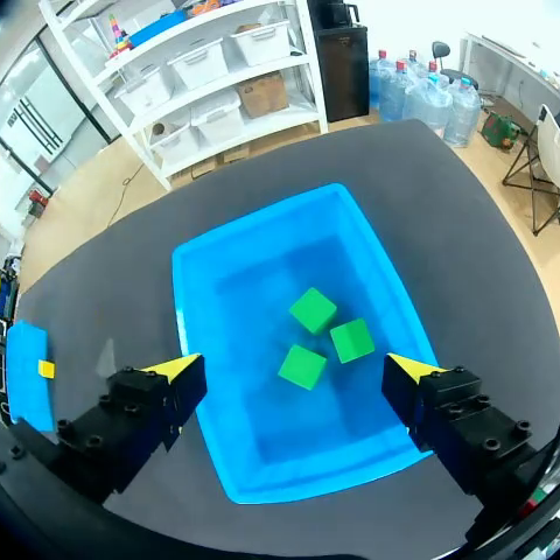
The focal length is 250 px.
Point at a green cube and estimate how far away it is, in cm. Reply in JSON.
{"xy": [354, 343], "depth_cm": 18.7}
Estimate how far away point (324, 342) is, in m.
0.222
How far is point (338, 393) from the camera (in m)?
0.201
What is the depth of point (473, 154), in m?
1.136
